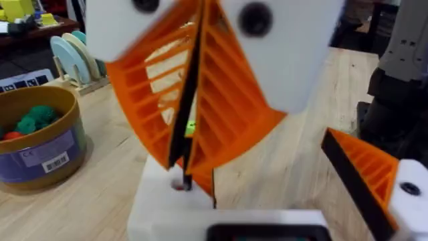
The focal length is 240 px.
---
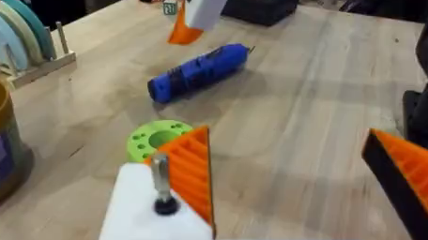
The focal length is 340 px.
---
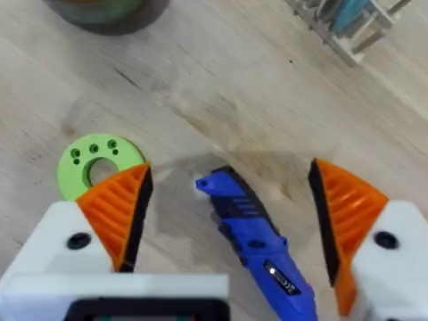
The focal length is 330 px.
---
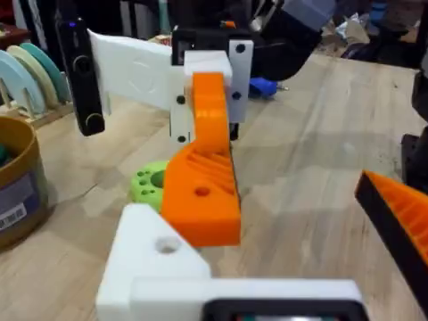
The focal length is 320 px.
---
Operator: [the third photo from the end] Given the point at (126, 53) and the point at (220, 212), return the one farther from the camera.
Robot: The point at (126, 53)
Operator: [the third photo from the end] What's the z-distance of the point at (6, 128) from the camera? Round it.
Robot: 0.33 metres
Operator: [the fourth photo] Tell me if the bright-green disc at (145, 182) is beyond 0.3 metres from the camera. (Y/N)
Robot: Y
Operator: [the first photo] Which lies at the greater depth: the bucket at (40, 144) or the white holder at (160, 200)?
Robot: The bucket
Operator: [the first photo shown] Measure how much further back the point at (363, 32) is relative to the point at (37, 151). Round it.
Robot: 1.29 metres
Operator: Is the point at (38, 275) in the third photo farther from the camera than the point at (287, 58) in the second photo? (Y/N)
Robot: N
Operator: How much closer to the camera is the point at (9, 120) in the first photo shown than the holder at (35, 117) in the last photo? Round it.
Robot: 0.18 metres
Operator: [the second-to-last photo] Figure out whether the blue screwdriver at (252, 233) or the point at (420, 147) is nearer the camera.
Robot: The blue screwdriver at (252, 233)
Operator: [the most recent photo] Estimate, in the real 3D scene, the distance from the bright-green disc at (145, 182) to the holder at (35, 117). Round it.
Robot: 0.28 metres
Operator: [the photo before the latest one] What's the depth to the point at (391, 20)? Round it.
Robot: 0.34 metres
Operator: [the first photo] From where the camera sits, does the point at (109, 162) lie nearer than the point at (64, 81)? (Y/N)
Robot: Y
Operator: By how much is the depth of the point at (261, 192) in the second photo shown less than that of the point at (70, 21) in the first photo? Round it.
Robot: 1.09 metres
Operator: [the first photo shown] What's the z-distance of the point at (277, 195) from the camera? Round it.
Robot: 0.34 metres
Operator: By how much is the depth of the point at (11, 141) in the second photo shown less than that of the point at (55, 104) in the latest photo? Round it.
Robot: 0.23 metres
